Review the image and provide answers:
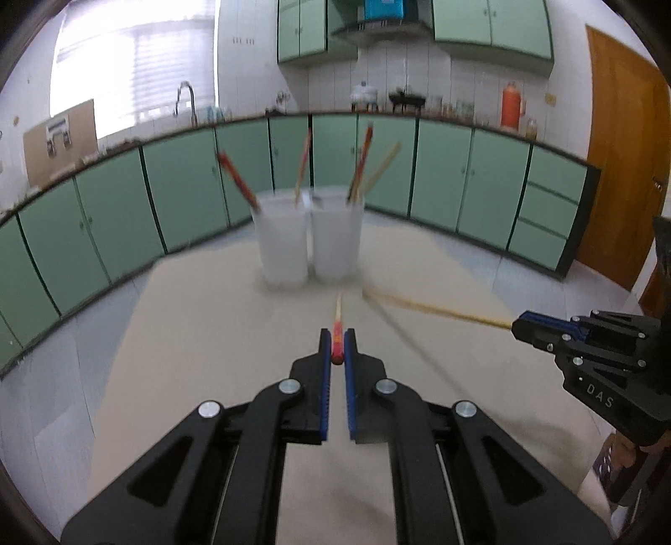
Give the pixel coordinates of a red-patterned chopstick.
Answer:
(336, 350)

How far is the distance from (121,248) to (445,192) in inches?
79.88

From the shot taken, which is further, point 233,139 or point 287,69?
point 287,69

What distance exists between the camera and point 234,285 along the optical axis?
378 mm

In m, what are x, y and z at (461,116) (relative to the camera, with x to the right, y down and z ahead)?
(0.776, -0.988, 1.247)

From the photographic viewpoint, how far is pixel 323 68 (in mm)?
2065

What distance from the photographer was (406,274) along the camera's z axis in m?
0.400

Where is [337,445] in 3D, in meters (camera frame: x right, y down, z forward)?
(0.001, 0.148, 0.190)

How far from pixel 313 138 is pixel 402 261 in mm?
1920

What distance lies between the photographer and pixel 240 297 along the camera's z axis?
0.354 meters

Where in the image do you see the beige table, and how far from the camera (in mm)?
[189, 336], 290 mm

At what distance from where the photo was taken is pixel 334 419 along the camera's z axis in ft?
0.697

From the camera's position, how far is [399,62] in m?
1.616

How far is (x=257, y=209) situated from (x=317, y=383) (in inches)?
10.39

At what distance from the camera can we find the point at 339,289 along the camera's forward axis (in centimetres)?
37.2

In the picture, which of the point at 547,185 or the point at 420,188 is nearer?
the point at 547,185

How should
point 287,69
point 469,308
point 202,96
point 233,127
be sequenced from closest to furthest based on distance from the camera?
point 469,308 → point 233,127 → point 202,96 → point 287,69

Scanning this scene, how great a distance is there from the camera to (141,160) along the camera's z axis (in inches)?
40.03

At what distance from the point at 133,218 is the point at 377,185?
5.436 feet
